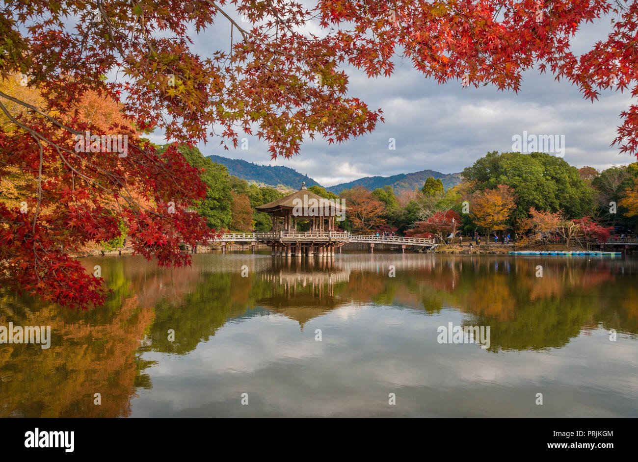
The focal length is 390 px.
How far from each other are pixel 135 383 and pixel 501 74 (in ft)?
18.0

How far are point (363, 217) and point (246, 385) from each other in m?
39.0

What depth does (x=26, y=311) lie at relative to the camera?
8695 mm

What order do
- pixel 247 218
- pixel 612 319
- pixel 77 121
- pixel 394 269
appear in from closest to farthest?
pixel 77 121 < pixel 612 319 < pixel 394 269 < pixel 247 218

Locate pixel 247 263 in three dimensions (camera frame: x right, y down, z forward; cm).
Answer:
(-416, 186, 2247)

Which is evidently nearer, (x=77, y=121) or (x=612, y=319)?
(x=77, y=121)

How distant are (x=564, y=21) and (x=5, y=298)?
42.0 ft

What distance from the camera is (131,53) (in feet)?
14.1

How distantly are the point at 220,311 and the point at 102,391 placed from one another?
4703 mm

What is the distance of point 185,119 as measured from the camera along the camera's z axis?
14.6 ft

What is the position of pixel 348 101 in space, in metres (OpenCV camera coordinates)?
(0.32, -1.38, 4.14)

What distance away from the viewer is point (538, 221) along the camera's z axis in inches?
1288

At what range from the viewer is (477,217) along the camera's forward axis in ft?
125

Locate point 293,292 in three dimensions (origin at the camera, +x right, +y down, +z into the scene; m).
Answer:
(-0.80, 1.91, 12.13)

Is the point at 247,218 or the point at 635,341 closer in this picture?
the point at 635,341

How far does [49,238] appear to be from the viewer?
3479 mm

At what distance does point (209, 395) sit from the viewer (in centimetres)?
448

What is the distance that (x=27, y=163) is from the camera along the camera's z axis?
393cm

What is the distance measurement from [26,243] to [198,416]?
91.1 inches

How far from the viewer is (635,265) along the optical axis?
22.2 meters

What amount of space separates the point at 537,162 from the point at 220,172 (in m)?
30.8

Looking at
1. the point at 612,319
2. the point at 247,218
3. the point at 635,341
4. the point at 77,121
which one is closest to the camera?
the point at 77,121

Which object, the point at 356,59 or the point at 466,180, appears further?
the point at 466,180
